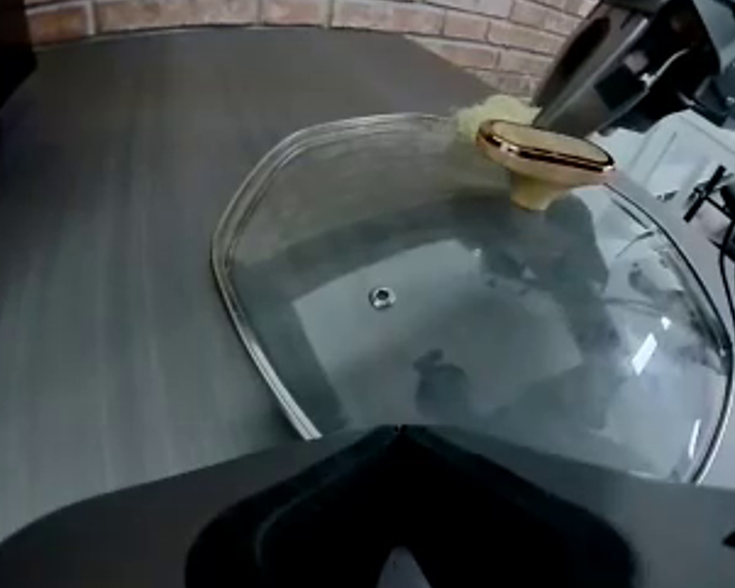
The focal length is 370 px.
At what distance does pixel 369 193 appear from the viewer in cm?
22.6

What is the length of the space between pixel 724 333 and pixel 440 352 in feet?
0.651

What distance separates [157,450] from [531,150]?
0.623 feet

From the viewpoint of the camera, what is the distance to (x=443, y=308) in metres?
0.172

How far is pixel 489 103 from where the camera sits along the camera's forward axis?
22.3 centimetres

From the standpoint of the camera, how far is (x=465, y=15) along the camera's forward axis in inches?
23.66

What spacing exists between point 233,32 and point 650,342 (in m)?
0.610

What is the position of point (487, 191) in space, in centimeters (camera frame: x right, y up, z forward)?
(8.6, 7.3, 24.8)

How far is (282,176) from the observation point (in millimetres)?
225

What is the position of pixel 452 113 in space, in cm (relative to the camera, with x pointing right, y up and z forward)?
(8.6, 18.4, 34.0)

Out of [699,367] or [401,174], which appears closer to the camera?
[699,367]

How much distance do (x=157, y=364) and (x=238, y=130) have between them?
7.70 inches

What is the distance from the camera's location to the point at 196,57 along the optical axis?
362 mm

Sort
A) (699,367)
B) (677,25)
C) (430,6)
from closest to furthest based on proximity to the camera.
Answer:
(677,25) → (699,367) → (430,6)

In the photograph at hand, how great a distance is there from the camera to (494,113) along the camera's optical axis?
215mm

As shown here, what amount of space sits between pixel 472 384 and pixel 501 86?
88.4cm

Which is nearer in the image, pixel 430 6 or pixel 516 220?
pixel 516 220

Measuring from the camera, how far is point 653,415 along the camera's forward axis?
142mm

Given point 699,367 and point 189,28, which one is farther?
point 189,28

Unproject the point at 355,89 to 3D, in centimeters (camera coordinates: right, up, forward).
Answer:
(-1.5, 21.2, 34.5)

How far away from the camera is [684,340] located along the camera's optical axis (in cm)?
17.3

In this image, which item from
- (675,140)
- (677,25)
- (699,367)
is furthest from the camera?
(675,140)

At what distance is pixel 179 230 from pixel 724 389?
1.019 feet
